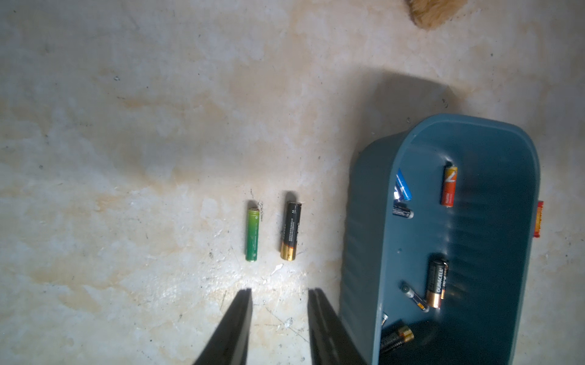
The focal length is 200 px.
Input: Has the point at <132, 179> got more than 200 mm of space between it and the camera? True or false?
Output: false
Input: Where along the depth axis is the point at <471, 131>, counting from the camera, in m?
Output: 0.170 m
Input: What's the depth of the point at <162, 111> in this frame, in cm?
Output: 15.8 cm
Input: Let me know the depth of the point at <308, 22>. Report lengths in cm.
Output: 18.1 cm
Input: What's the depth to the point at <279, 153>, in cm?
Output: 18.4 cm
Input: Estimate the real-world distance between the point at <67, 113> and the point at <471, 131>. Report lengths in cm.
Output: 30.9 cm
